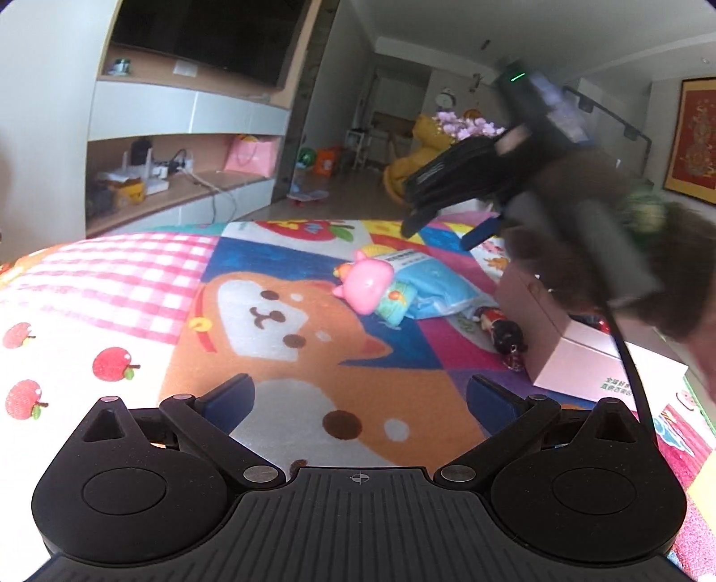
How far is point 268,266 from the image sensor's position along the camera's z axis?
0.32 m

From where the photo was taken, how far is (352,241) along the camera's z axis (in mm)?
437

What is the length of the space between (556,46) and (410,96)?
9.340 feet

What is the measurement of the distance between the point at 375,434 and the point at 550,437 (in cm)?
11.3

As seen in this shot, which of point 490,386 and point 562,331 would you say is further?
point 562,331

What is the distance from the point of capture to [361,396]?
0.659 ft

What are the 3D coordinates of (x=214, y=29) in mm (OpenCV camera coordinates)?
(-667, -1229, 1069)

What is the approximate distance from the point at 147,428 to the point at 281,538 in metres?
0.06

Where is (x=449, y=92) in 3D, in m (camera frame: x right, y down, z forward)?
(1.497, -3.367, 4.662)

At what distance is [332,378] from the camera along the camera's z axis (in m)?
0.21

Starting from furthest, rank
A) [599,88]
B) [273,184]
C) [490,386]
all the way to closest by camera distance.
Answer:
[599,88] > [273,184] > [490,386]

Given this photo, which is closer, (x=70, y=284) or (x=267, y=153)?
(x=70, y=284)

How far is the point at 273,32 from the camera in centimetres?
150.7

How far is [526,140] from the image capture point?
16.3 centimetres

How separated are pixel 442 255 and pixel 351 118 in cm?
519.3

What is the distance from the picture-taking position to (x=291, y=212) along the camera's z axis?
2.29m

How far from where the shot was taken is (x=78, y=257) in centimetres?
23.9

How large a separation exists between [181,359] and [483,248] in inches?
21.40

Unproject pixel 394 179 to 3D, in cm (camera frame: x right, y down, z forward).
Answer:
(21.4, -69.9, 192.9)

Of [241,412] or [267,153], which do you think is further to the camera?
[267,153]

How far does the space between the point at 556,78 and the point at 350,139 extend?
11.414ft

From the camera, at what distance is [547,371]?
241 mm

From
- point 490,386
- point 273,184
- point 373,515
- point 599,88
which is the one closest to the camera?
point 373,515
